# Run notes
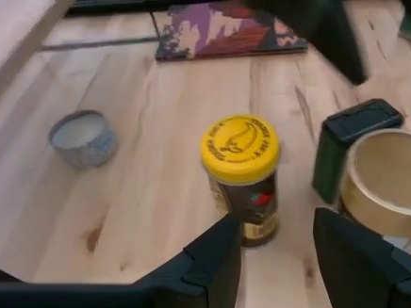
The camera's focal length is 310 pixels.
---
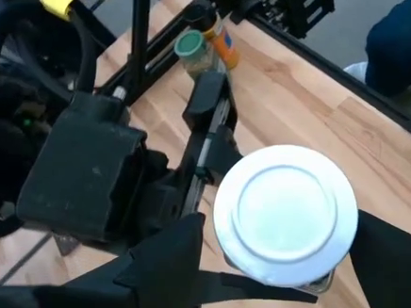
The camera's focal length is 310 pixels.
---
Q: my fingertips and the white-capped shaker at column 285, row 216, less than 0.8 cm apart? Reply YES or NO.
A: NO.
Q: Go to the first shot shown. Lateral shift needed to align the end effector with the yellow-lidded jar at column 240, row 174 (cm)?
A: 1.6 cm left.
